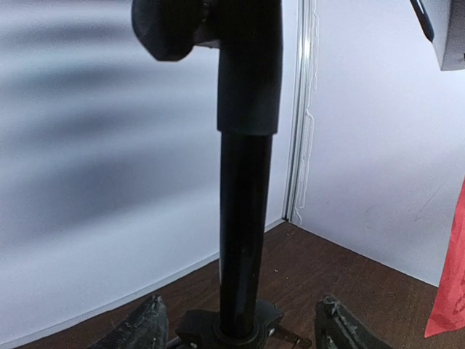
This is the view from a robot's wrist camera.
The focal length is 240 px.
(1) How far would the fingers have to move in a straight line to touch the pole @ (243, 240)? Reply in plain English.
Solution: The gap is 30 millimeters.
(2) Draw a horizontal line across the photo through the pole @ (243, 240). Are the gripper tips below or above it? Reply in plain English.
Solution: In the photo, the gripper tips are below the pole @ (243, 240).
